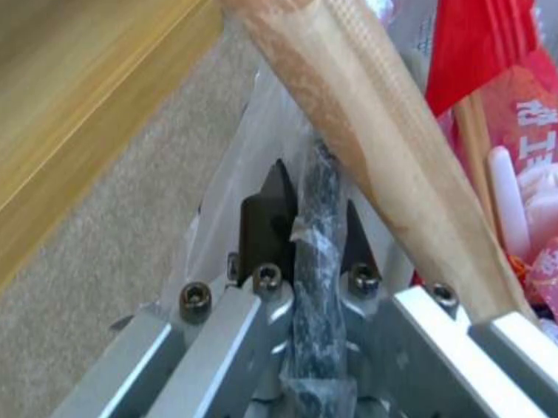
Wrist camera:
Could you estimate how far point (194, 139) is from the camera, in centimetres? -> 61.3 cm
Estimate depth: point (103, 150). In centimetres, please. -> 54.4 cm
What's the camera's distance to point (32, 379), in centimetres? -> 43.5 cm
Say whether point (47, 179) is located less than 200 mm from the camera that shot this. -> no
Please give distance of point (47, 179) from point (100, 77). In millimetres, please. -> 138 mm
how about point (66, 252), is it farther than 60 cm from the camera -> no
